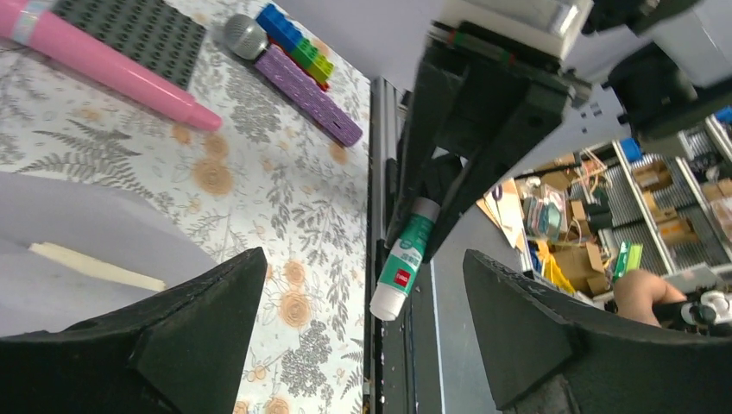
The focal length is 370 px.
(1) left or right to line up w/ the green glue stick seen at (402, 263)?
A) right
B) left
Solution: A)
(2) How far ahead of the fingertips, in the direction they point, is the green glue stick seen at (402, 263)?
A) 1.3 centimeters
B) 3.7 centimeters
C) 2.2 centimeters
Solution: B)
